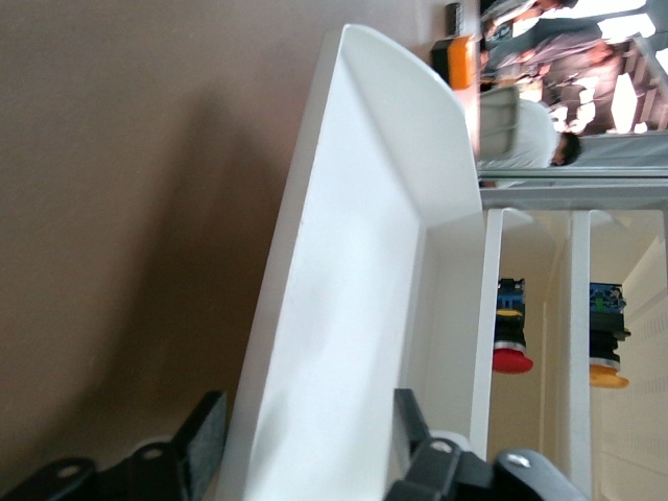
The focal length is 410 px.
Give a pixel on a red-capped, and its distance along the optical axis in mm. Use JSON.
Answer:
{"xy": [511, 329], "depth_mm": 337}

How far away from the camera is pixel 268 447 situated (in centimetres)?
18.2

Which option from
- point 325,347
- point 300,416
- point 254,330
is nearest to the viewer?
point 254,330

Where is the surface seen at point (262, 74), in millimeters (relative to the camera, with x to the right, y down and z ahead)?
(-53, -128, 286)

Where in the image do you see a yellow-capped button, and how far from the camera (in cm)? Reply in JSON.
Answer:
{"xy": [607, 340], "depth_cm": 31.0}

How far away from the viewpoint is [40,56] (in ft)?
0.513

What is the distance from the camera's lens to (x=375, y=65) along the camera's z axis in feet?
0.728

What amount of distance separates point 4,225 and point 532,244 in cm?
37.2

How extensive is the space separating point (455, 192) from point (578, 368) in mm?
162

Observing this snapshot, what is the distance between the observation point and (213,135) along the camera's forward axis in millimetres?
245

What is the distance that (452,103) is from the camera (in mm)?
242

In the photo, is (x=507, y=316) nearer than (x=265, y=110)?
No

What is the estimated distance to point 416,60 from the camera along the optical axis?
0.218 metres

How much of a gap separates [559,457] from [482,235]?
7.07 inches

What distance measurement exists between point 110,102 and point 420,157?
7.96 inches

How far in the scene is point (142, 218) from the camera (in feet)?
0.667

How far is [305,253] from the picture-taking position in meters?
0.208

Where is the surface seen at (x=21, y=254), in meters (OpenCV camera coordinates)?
(-0.122, 0.000, 0.155)

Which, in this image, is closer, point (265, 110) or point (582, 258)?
point (265, 110)
